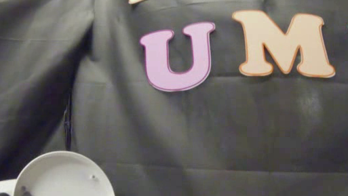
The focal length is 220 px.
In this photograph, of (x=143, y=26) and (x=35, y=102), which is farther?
(x=143, y=26)

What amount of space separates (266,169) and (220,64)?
43.9 cm

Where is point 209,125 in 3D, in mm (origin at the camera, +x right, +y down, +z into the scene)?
(120, 105, 732)

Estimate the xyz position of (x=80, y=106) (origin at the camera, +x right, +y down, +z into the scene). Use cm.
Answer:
(-40.3, 1.7, 91.1)

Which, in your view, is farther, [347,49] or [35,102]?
[35,102]

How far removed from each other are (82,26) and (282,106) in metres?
0.954

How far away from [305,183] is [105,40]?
103.2cm

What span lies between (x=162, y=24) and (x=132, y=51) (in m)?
0.173

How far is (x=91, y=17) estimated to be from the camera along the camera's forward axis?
3.357 ft

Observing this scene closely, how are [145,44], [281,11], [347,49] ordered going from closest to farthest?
[347,49], [281,11], [145,44]

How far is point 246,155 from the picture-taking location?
26.26 inches

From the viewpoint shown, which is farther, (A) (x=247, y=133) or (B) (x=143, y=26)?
(B) (x=143, y=26)

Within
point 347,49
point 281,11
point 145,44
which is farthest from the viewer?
point 145,44

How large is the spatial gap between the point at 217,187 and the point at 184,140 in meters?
0.214

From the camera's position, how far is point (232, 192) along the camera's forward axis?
0.649m

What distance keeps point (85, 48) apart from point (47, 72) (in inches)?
9.64

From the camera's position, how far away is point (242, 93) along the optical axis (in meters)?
0.716

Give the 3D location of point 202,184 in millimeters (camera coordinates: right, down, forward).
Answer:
(95, 333, 689)

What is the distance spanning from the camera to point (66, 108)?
35.36 inches

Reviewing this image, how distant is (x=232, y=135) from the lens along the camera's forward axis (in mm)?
698

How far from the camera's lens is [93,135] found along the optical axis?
0.871 metres

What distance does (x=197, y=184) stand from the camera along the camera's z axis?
696mm

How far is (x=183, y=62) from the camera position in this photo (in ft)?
2.665
